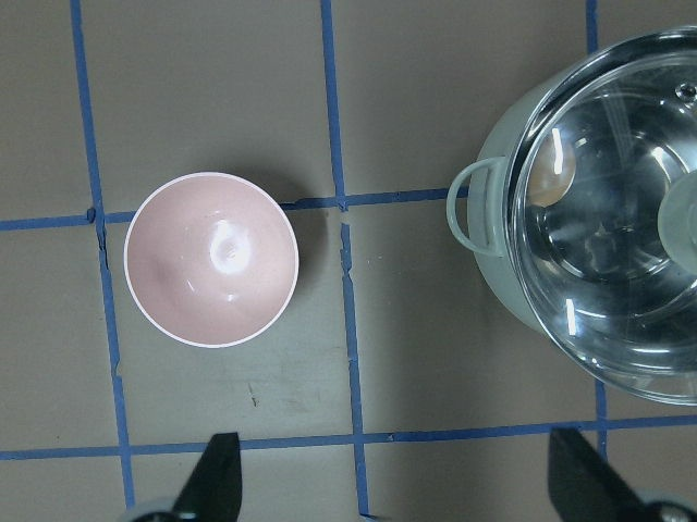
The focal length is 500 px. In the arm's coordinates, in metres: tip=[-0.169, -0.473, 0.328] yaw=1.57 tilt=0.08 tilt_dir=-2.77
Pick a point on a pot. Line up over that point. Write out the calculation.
Pot: at (582, 239)
Where the gripper would land: (377, 307)
Offset right in the image ≈ 0.180 m
Offset up in the image ≈ 0.062 m
Image right, in the arm's axes = (cos(yaw), sin(yaw)) = (cos(1.57), sin(1.57)) = (0.001, 1.000)
Image up, in the arm's axes = (-sin(yaw), cos(yaw)) = (-1.000, 0.001)
Move = offset right · image right + offset up · image up = 0.180 · (0.001, 1.000) + 0.062 · (-1.000, 0.001) = (-0.062, 0.180) m
Target = tip + move = (-0.169, -0.473) + (-0.062, 0.180) = (-0.231, -0.293) m
Length of the move = √((-0.062)² + 0.180²) = 0.190 m
Lined up to begin with (within 0.02 m)? 0.190 ≥ 0.02, so no
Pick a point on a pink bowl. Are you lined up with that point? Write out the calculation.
Pink bowl: at (211, 263)
Where the gripper would land: (377, 307)
Offset right in the image ≈ -0.158 m
Offset up in the image ≈ 0.047 m
Image right, in the arm's axes = (cos(yaw), sin(yaw)) = (cos(1.57), sin(1.57)) = (0.001, 1.000)
Image up, in the arm's axes = (-sin(yaw), cos(yaw)) = (-1.000, 0.001)
Move = offset right · image right + offset up · image up = -0.158 · (0.001, 1.000) + 0.047 · (-1.000, 0.001) = (-0.047, -0.158) m
Target = tip + move = (-0.169, -0.473) + (-0.047, -0.158) = (-0.216, -0.631) m
Length of the move = √((-0.047)² + (-0.158)²) = 0.165 m
Lined up (within 0.02 m)? 0.165 ≥ 0.02, so no
